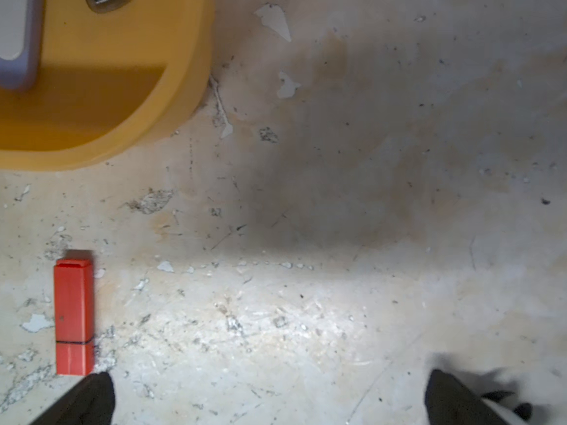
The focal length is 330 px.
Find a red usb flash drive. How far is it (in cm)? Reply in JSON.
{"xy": [73, 274], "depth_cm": 16.1}
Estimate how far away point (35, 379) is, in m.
0.18
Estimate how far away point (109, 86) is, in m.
0.16
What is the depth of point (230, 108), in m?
0.16
